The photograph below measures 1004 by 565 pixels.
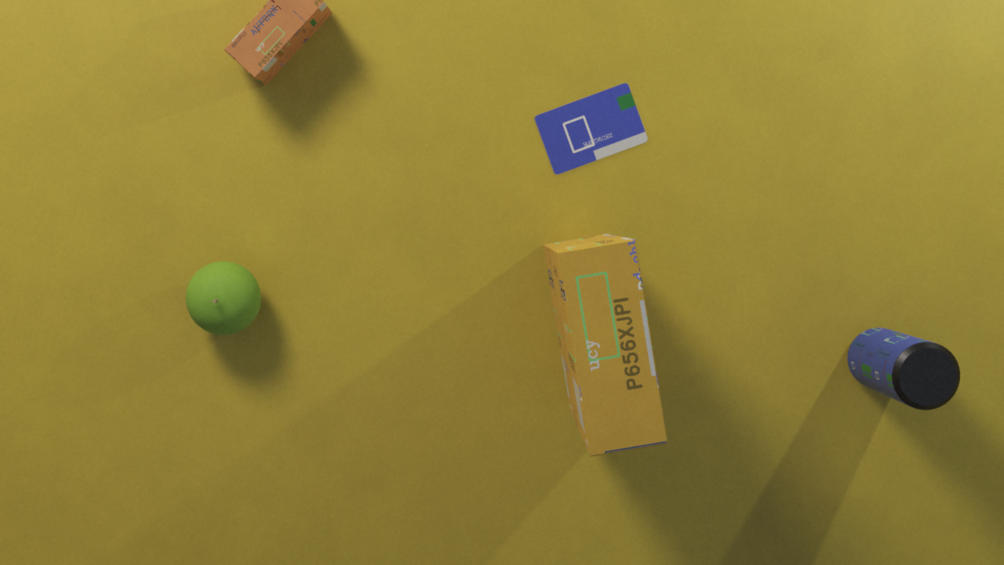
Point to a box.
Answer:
[605,343]

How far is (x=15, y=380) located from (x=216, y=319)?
7.95 inches

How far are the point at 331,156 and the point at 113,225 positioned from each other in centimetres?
19.7

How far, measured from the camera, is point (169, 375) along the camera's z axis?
1.138 meters

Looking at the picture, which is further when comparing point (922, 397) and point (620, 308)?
point (922, 397)

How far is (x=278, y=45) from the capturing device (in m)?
1.068

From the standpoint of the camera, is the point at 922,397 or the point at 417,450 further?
the point at 417,450

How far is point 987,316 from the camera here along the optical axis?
3.756ft

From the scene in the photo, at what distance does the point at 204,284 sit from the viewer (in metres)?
1.081

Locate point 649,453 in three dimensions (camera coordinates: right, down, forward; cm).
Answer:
(12.9, 14.9, 114.7)

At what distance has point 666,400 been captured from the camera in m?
1.145

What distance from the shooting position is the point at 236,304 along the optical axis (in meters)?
1.082

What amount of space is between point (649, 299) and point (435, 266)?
188 mm

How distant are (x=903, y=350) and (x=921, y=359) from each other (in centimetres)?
1.4

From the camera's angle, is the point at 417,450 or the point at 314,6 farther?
the point at 417,450

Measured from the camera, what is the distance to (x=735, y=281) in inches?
44.89

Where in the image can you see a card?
(591, 129)

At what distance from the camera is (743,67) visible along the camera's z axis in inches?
44.50

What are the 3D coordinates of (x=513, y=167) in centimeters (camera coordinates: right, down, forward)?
(1.0, -9.9, 113.2)
